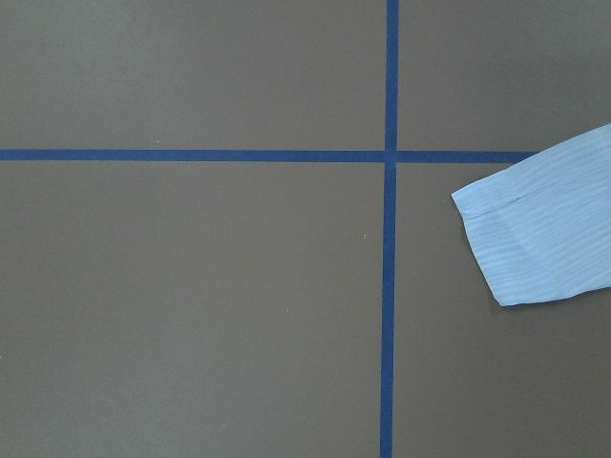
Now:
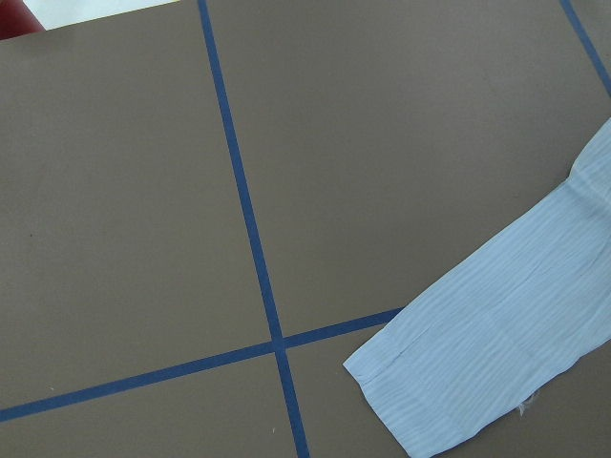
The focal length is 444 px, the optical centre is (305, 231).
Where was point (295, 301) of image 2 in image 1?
[420, 117]
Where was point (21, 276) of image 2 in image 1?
[142, 21]
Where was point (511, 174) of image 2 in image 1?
out of view
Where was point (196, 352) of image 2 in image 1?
[304, 142]
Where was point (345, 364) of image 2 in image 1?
[454, 194]
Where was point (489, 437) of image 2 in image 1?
[583, 304]
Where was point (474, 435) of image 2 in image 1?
[570, 297]
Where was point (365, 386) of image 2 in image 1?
[468, 221]
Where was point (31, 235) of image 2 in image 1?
out of view
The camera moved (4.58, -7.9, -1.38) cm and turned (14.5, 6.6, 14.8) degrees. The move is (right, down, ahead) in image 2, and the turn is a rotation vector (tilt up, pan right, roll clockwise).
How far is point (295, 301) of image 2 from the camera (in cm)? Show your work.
Match in image 1: (420, 117)
Lens distortion: small
With the camera's turn undone = (420, 117) rotated by (-14.5, -6.6, -14.8) degrees = (347, 214)
Shift in y = 214 - 301 = -87 px
Pixels from centre = 214 - 231 = -17 px
Depth = (focal length * move down - pixels from centre * move ahead) / shift = (444 * (-7.9) - (-17) * (-1.38)) / (-87) = (-3507.6 - 23.46) / (-87) = -3531.06 / (-87) = 40.6 cm
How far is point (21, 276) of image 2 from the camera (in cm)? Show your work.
Match in image 1: (142, 21)
Lens distortion: small
With the camera's turn undone = (142, 21) rotated by (-14.5, -6.6, -14.8) degrees = (61, 190)
Shift in y = 190 - 276 = -86 px
Pixels from centre = 190 - 231 = -41 px
Depth = (focal length * move down - pixels from centre * move ahead) / shift = (444 * (-7.9) - (-41) * (-1.38)) / (-86) = (-3507.6 - 56.58) / (-86) = -3564.18 / (-86) = 41.4 cm
